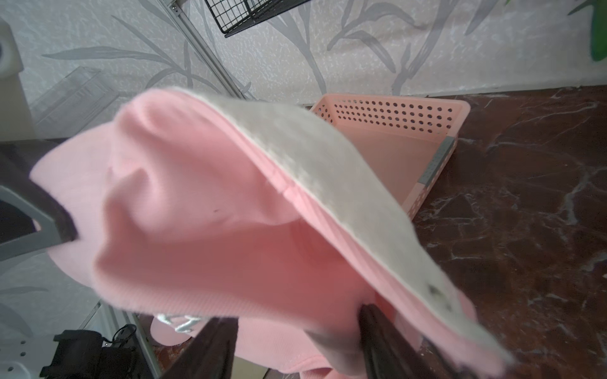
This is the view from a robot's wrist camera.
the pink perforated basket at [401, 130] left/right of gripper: right
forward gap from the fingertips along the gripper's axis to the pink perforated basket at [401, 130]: 14.6 in
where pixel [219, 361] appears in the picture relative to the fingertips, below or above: below
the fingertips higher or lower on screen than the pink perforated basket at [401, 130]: lower
